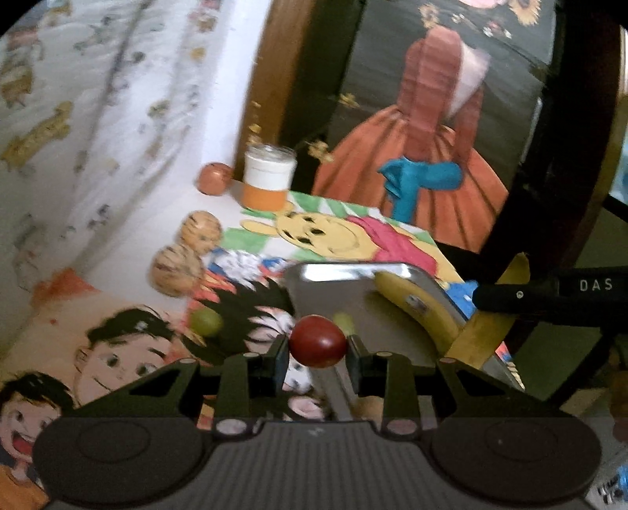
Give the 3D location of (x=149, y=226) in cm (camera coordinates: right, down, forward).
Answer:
(-23.1, -6.2, 35.4)

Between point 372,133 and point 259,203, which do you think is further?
point 372,133

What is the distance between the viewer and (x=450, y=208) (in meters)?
0.81

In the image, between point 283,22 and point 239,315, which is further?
point 283,22

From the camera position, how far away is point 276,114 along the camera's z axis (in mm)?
491

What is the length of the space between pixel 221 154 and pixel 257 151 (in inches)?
5.51

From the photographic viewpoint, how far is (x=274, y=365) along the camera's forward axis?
10.5cm

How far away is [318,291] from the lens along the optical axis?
0.33 m

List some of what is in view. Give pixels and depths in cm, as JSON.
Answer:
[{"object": "cartoon mat", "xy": [118, 353], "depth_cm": 18.7}, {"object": "green grape", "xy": [206, 322], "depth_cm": 22.8}, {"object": "metal tray", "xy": [334, 290], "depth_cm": 33.7}, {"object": "small red fruit", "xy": [318, 341], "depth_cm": 13.7}, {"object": "reddish apple", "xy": [214, 179], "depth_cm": 47.5}, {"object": "white-and-orange jar", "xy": [269, 183], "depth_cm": 45.3}]

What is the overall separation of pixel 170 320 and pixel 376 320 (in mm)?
209

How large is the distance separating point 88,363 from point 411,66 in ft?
2.81

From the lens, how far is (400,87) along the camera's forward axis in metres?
0.63

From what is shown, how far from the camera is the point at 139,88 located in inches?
8.69

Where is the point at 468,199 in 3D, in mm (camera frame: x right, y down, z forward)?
(467, -223, 789)

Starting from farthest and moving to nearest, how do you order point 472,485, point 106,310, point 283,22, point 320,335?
point 283,22 → point 106,310 → point 320,335 → point 472,485

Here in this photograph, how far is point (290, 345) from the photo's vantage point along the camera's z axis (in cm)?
14.2

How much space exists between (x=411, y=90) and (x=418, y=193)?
0.30 meters

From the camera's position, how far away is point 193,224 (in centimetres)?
30.7
